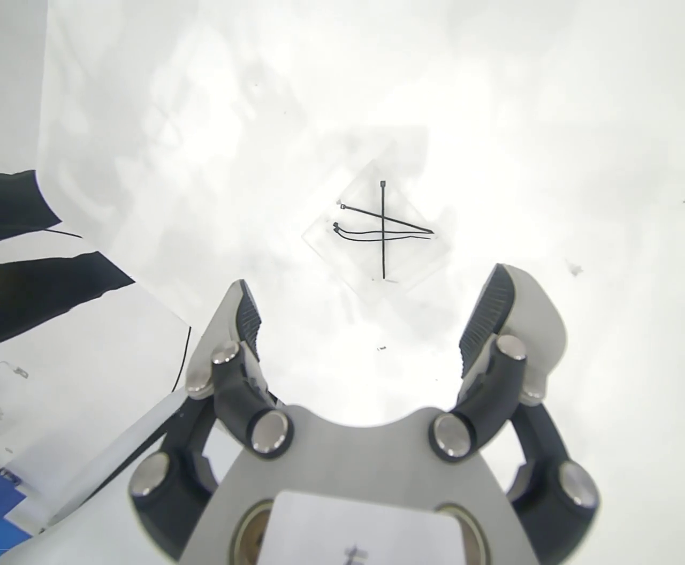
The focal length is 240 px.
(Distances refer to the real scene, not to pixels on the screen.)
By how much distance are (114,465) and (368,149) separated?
0.50 meters

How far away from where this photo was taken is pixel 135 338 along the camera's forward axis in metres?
1.50

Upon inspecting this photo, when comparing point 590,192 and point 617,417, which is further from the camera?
point 617,417

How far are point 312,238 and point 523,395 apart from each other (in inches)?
8.54

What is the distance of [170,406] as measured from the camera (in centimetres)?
39.3

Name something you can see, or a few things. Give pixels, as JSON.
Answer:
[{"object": "small clear square sheet", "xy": [353, 267]}]

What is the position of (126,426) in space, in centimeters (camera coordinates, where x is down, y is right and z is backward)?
(128.6, -187.8, -188.7)

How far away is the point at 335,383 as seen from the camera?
0.33 m

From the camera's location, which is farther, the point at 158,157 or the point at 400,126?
the point at 158,157

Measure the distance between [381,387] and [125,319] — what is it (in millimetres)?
1877

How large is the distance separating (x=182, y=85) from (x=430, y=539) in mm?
336

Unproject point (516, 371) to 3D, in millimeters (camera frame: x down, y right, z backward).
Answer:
(31, 44, -68)

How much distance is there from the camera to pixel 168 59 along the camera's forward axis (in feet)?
0.71

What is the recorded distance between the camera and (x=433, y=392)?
0.960ft

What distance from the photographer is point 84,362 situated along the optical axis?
1702 millimetres

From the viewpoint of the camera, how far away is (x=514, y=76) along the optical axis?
16.9cm

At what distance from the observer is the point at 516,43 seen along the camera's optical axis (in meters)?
0.16

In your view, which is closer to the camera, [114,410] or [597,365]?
[597,365]
